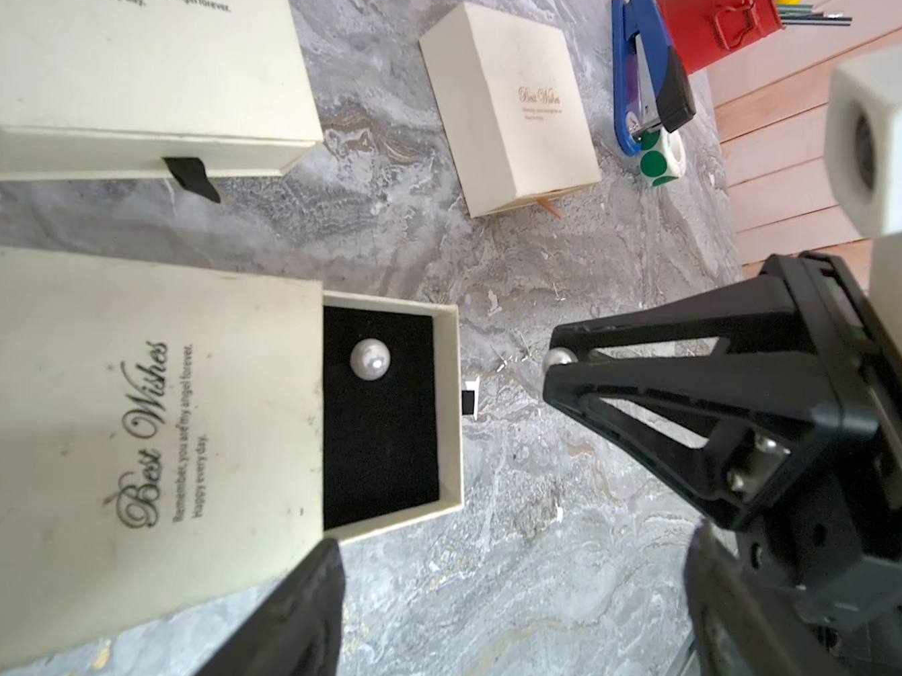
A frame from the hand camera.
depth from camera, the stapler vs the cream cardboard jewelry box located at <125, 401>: farther
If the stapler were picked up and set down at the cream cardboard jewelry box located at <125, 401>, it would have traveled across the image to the left.
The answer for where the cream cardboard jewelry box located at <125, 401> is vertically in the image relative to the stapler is down.
